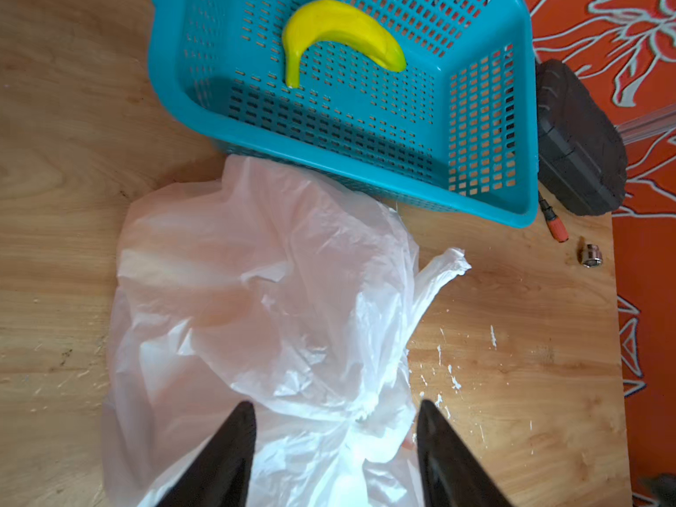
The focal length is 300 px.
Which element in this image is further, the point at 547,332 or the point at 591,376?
the point at 591,376

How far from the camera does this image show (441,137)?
15.62 inches

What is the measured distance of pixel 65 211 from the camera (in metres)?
0.21

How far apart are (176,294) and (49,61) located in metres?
0.21

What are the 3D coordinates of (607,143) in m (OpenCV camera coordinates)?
(0.443, -0.169, 0.490)

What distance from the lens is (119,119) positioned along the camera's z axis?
0.23 meters

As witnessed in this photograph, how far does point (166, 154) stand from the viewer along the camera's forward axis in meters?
0.25

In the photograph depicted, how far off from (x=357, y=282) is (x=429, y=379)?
0.27 metres

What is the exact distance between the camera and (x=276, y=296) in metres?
0.15

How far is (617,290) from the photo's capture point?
2.185ft

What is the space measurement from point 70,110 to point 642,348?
0.96 meters

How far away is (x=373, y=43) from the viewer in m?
0.33

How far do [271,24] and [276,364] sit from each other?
12.43 inches

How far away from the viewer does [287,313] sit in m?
0.14

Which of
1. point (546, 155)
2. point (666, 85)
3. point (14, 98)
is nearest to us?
point (14, 98)

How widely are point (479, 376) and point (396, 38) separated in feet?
1.38

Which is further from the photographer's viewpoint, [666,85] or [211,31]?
[666,85]

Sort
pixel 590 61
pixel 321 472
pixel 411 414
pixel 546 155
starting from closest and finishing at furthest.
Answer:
pixel 321 472
pixel 411 414
pixel 546 155
pixel 590 61

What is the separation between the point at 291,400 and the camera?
0.13 metres

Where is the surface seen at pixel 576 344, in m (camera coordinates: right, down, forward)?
(0.405, 0.145, 0.512)

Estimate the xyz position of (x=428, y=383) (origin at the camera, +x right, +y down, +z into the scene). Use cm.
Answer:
(10.8, 14.4, 35.6)

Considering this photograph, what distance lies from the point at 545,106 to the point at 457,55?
0.14 m

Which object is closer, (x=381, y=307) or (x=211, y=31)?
(x=381, y=307)
